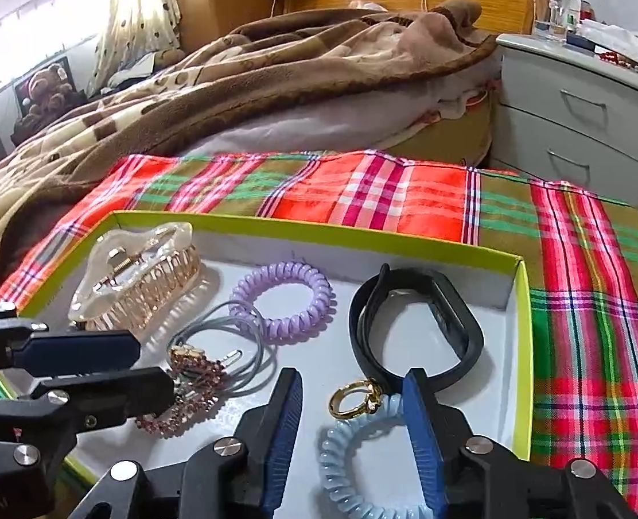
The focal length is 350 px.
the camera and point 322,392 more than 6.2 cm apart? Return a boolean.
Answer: true
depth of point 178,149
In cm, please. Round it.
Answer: 47 cm
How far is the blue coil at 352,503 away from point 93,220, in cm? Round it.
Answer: 33 cm
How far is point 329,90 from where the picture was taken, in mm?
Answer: 508 mm
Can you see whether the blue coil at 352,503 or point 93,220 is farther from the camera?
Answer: point 93,220
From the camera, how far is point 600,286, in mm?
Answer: 155 mm
